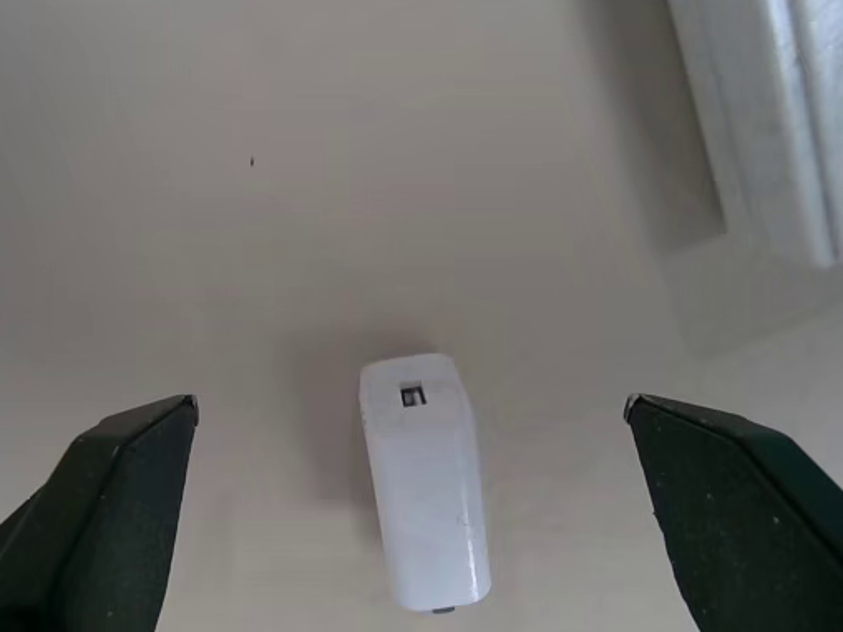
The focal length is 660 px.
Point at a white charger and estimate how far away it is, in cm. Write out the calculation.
Pixel: (427, 481)
Edges: (407, 357), (451, 609)
Size in the image = √((451 - 407)² + (609 - 357)²) = 256 px
Physical size ≈ 5.7 cm
Distance = focal length × physical size / size in the image = 660 × 5.7 / 256 = 14.7 cm
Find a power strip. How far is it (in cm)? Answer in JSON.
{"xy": [772, 102], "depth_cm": 11.1}
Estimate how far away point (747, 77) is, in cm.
11.5
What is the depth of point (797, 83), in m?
0.107
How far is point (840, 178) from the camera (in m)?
0.112
